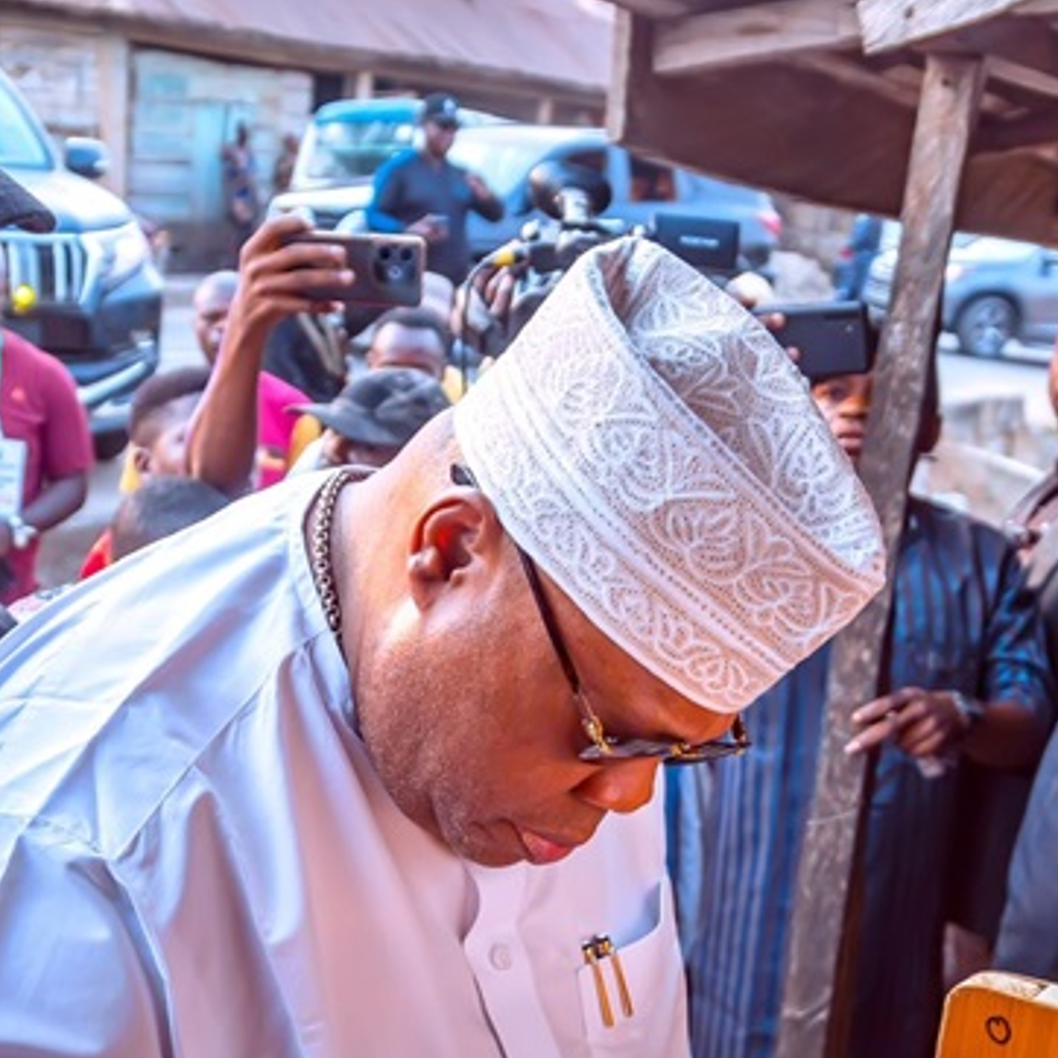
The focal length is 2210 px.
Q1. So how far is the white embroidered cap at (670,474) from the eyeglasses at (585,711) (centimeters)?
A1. Best guess: 10.1 centimeters.

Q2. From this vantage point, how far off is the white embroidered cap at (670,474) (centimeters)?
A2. That's 86.7 centimeters.

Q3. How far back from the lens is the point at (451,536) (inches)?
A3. Somewhere near 35.9 inches.

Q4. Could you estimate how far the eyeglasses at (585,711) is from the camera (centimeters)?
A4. That's 89.4 centimeters.

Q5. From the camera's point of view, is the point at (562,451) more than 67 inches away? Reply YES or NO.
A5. NO

